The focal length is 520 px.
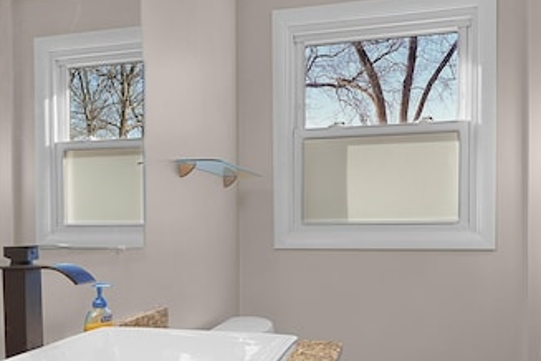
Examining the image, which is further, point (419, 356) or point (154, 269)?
point (419, 356)

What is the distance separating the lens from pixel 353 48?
2.64 metres

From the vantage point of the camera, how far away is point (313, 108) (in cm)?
265

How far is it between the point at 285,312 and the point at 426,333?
26.0 inches

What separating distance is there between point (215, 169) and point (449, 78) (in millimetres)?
1206

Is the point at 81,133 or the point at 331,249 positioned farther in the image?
the point at 331,249

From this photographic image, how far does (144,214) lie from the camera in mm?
1646

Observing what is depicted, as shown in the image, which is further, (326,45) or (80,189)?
(326,45)

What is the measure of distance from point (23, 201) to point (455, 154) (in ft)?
6.37

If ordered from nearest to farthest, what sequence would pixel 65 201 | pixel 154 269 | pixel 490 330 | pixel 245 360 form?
pixel 245 360 → pixel 65 201 → pixel 154 269 → pixel 490 330

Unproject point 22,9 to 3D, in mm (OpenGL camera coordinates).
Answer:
(-552, 378, -1164)

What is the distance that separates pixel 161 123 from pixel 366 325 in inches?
54.3

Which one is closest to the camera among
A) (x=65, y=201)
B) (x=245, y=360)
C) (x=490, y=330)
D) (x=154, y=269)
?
(x=245, y=360)

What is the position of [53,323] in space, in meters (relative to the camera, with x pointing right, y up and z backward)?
(-0.55, -0.36, -1.27)

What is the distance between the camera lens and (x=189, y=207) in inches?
79.3

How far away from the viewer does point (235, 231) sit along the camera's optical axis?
8.45 ft

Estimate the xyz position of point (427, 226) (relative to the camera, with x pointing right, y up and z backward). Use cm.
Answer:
(73, -22, -245)

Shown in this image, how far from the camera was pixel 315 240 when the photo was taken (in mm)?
2524

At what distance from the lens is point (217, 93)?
2.34m

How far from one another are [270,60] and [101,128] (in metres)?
1.35

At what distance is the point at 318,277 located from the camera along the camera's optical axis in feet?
8.21

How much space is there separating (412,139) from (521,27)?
25.9 inches

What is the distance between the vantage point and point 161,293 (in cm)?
176
